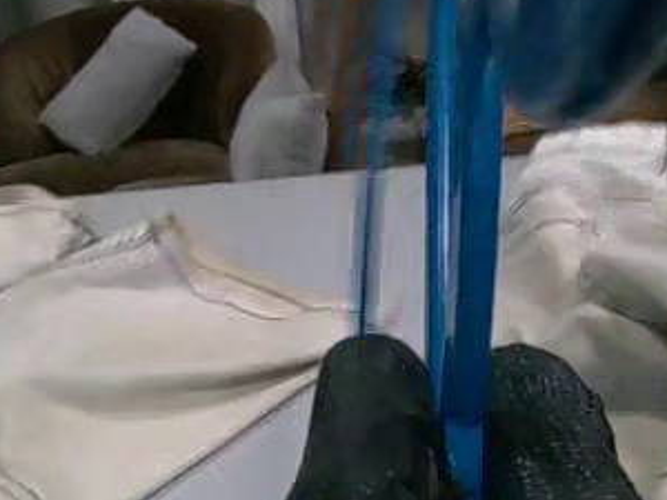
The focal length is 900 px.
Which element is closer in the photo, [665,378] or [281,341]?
[665,378]

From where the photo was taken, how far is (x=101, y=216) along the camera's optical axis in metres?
0.699

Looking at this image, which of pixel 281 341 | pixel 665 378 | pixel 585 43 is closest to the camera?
pixel 585 43

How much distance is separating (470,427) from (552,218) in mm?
413

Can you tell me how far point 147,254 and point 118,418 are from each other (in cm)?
16.1

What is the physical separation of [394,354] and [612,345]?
275 millimetres

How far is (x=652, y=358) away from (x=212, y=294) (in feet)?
0.906

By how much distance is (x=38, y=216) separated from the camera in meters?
0.629

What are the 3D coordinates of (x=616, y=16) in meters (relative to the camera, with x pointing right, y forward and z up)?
(0.016, 0.051, 0.013)

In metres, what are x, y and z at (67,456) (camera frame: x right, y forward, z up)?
(-0.111, 0.377, -0.087)

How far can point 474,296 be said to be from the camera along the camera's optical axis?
0.078 meters

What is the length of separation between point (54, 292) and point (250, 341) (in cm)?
13.4

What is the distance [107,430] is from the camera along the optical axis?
39.9cm

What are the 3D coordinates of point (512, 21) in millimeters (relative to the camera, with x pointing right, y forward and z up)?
(12, 62, 16)

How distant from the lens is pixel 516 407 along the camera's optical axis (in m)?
0.080

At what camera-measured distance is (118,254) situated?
1.810 ft

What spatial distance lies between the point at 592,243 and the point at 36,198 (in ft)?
1.363

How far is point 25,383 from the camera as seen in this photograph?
1.375 ft

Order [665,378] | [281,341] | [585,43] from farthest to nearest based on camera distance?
[281,341] → [665,378] → [585,43]

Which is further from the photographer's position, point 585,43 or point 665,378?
point 665,378

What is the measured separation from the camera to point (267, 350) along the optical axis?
1.479 feet

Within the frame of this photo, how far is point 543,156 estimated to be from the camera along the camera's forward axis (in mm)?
539
